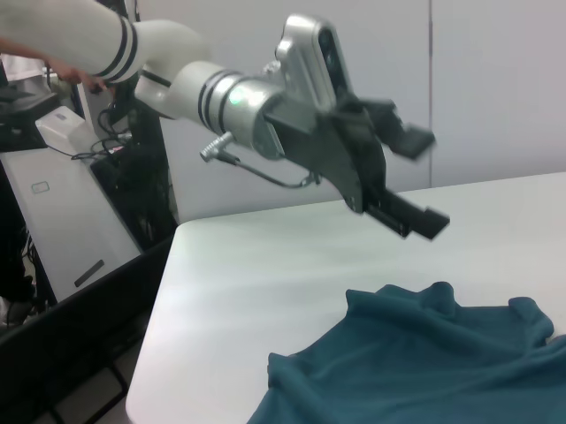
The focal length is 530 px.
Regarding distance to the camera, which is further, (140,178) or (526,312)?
(140,178)

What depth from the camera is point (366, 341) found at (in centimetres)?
47.3

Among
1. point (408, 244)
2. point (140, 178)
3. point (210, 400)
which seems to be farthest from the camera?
point (140, 178)

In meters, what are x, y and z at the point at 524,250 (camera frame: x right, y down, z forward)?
(0.265, 0.040, 0.604)

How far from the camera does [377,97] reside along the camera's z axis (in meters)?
0.846

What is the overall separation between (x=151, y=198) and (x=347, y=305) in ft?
4.858

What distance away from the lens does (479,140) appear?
0.880 meters

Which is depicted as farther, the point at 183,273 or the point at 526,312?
the point at 183,273

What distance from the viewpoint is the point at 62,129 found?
5.991ft

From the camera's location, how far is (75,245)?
1.975 metres

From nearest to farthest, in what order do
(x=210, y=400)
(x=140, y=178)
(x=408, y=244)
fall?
(x=210, y=400) → (x=408, y=244) → (x=140, y=178)

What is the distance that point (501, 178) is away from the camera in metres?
0.906

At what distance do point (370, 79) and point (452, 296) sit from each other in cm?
44.4

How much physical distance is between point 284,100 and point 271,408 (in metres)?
0.241

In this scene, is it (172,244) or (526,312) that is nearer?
(526,312)

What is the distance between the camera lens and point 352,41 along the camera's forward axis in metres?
0.810

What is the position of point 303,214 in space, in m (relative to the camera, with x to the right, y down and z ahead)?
(0.025, 0.000, 0.816)

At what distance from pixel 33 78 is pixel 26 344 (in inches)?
67.28

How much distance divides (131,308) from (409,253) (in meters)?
0.429

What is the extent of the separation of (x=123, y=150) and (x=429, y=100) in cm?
112.1

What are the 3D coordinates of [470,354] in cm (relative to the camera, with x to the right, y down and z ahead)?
(14.0, 10.8, 41.4)

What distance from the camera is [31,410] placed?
703mm

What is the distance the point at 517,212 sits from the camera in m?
0.708
